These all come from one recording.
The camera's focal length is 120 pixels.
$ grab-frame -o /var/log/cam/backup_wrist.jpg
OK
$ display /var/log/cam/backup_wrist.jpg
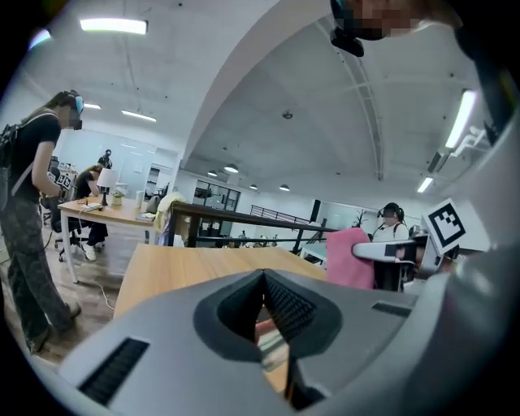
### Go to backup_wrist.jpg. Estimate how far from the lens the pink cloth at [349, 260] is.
roughly 0.2m

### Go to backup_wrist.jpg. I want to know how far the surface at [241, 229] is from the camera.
roughly 7.4m

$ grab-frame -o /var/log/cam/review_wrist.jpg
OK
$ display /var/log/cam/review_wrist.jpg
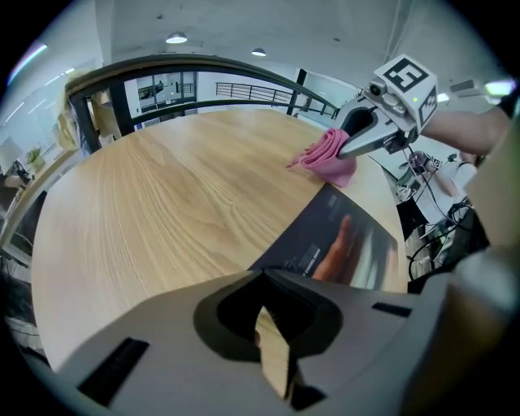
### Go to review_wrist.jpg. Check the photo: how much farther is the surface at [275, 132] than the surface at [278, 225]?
roughly 0.2m

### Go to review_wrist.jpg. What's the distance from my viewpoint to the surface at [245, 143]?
roughly 0.3m

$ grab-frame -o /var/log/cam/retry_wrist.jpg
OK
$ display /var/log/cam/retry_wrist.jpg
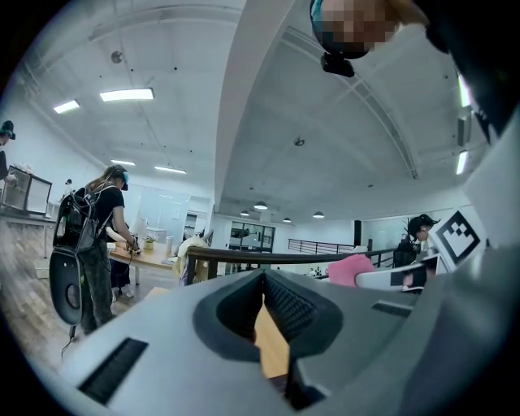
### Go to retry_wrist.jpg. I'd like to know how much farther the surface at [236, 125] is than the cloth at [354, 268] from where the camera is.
roughly 0.9m

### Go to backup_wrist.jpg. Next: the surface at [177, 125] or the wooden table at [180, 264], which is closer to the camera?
the wooden table at [180, 264]

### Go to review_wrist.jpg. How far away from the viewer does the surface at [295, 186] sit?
roughly 0.2m

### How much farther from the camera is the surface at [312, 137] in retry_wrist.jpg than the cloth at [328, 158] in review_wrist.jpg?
2.3m

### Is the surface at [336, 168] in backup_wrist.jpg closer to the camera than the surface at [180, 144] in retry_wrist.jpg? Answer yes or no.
no

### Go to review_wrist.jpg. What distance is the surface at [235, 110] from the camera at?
roughly 0.5m

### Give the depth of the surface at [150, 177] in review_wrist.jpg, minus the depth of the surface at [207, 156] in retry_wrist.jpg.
-3.7m

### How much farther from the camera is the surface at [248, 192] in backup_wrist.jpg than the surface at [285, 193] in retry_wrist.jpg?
2.1m

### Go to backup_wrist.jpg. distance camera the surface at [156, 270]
roughly 0.4m

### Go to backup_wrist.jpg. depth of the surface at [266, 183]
roughly 6.8m

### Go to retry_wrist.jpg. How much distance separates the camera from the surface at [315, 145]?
roughly 2.7m

